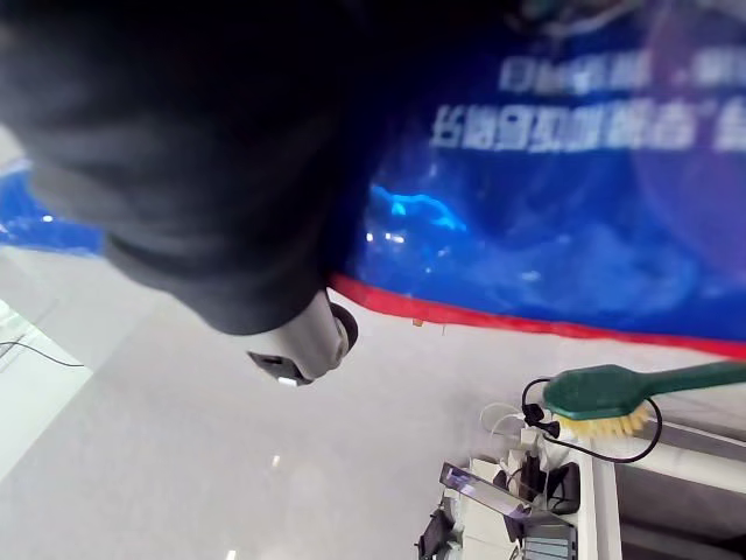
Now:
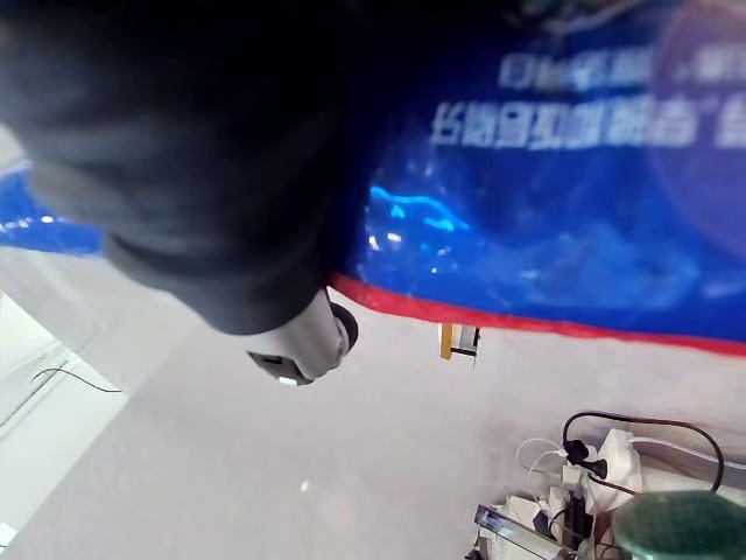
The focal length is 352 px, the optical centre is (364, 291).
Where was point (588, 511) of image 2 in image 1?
[542, 468]
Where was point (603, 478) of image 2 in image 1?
[556, 438]
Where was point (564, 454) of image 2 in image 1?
[522, 417]
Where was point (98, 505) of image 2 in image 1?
[63, 480]
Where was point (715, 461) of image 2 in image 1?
[655, 422]
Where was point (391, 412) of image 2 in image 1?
[362, 382]
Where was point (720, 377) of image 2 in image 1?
hidden
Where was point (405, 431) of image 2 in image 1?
[375, 400]
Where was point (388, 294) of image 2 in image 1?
on the gripper
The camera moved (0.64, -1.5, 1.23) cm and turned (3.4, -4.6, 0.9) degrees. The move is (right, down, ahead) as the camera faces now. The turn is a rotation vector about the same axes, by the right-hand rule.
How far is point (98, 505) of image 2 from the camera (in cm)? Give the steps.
In image 1: (63, 480)
Lens distortion: small
Corrected for the turn = (63, 480) rotated by (-3.4, 4.6, -0.9) degrees = (103, 499)
Shift in y = 499 − 505 = -6 px, too small to triangulate
Estimated depth ≈ 124.6 cm
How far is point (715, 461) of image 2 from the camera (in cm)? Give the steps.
In image 1: (655, 422)
Lens distortion: small
Corrected for the turn = (655, 422) rotated by (-3.4, 4.6, -0.9) degrees = (717, 452)
Shift in y = 452 − 461 = -9 px, too small to triangulate
Estimated depth ≈ 63.2 cm
